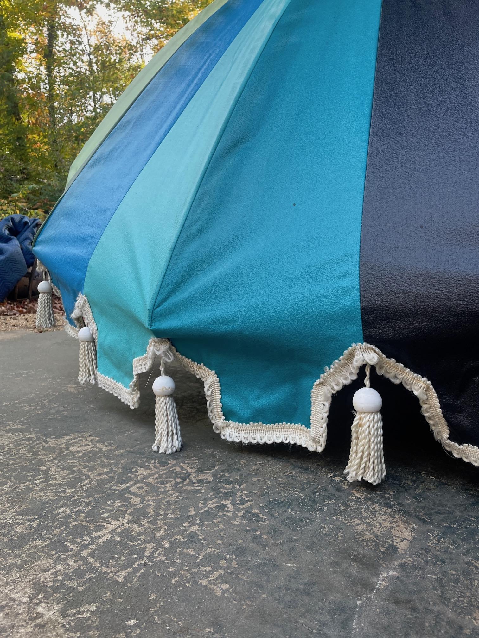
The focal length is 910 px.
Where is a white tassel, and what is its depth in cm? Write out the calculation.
Location: (367, 436)
Endpoints: (366, 480), (368, 364)
Apparent span = sqrt((368 - 366)^2 + (480 - 364)^2) = 116 px
Physical span ≈ 12.0 cm
Distance = focal length * physical span / apparent span = 910 * 12.0 / 116 = 94.1 cm
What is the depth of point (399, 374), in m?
0.935
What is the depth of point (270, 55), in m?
1.132
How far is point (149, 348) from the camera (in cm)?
105.2
